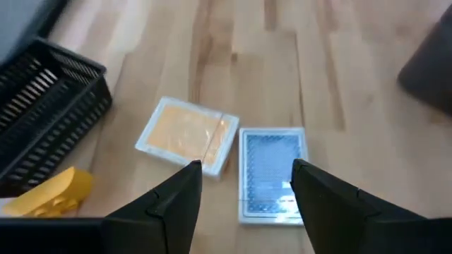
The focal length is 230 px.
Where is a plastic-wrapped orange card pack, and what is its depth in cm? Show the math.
Position in the image: (188, 132)
Opposite edges: (150, 119), (229, 148)
Size in the image = √((229 − 150)² + (148 − 119)²) = 84 px
Real size ≈ 9.0 cm
Distance = focal length × real size / size in the image = 230 × 9.0 / 84 = 24.6 cm
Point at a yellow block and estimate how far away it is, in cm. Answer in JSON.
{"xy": [54, 197], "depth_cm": 19.5}
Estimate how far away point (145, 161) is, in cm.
24.1
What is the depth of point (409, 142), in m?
0.236
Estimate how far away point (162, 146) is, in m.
0.227
